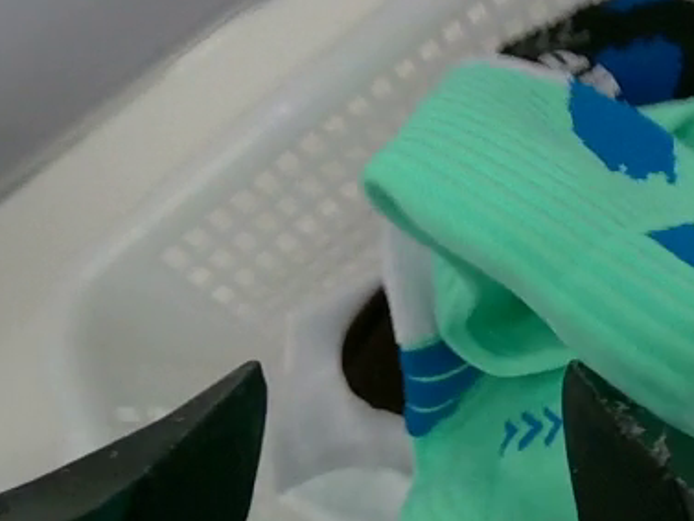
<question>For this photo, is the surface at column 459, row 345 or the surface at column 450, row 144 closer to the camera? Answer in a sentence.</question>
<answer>Looking at the surface at column 459, row 345 and the surface at column 450, row 144, the camera sits closer to the surface at column 450, row 144.</answer>
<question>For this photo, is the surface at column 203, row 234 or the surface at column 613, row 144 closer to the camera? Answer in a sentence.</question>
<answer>Looking at the surface at column 203, row 234 and the surface at column 613, row 144, the camera sits closer to the surface at column 613, row 144.</answer>
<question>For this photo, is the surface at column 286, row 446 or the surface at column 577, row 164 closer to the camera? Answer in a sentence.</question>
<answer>Looking at the surface at column 286, row 446 and the surface at column 577, row 164, the camera sits closer to the surface at column 577, row 164.</answer>
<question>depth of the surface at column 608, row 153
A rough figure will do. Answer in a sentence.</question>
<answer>From the look of it, the surface at column 608, row 153 is 15 cm from the camera.</answer>
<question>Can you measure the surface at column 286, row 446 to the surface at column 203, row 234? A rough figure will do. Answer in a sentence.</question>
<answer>Taking depth into account, the surface at column 286, row 446 and the surface at column 203, row 234 are 9 cm apart.</answer>
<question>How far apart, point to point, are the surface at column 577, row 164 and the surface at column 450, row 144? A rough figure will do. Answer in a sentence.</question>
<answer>The surface at column 577, row 164 and the surface at column 450, row 144 sit about 3 cm from each other.</answer>
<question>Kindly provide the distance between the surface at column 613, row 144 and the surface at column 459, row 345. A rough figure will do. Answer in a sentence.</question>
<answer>The segment joining the surface at column 613, row 144 and the surface at column 459, row 345 has a length of 8 cm.</answer>
